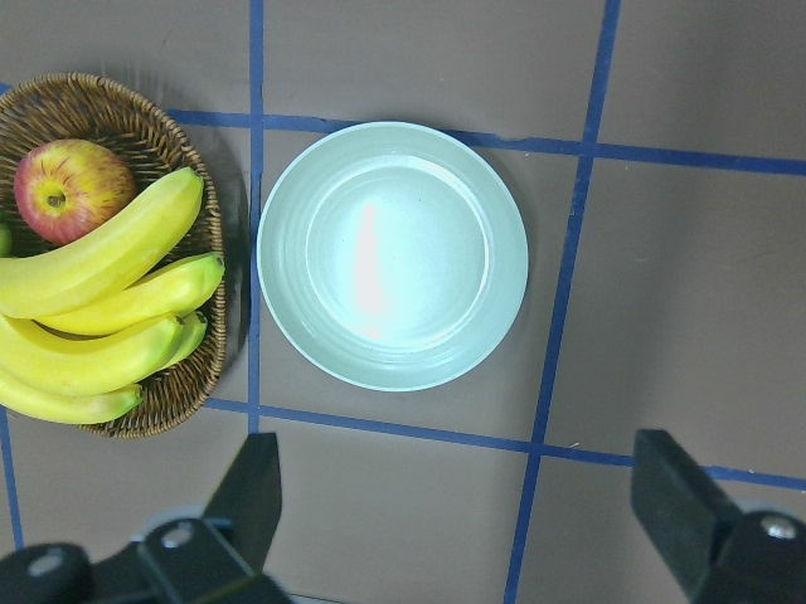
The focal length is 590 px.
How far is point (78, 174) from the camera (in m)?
0.388
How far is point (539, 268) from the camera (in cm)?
43.5
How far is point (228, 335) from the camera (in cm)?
48.2
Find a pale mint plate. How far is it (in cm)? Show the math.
Location: (393, 258)
Opposite edges: (257, 256), (527, 256)
Span in the image = 527 - 257 = 270 px
Real span ≈ 19.5 cm
Distance = focal length * real span / span in the image = 590 * 19.5 / 270 = 42.6 cm
